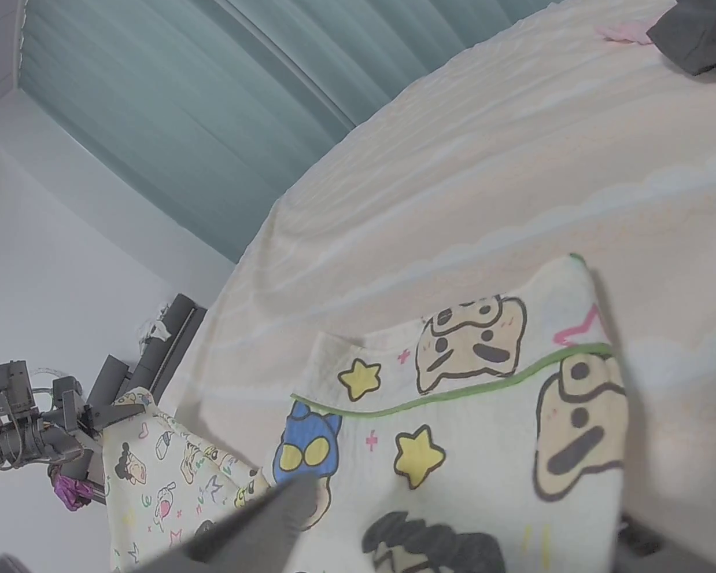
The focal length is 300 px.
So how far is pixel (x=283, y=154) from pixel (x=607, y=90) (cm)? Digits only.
161.6
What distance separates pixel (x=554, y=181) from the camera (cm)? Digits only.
13.3
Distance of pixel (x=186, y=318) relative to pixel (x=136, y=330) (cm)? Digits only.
38.6
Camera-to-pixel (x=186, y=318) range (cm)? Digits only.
213.2
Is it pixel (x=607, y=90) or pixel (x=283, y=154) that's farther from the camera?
pixel (x=283, y=154)
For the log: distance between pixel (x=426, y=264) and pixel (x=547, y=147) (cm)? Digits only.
10.7
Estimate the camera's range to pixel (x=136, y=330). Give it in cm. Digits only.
195.9
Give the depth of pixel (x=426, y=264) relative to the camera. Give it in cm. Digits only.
17.5
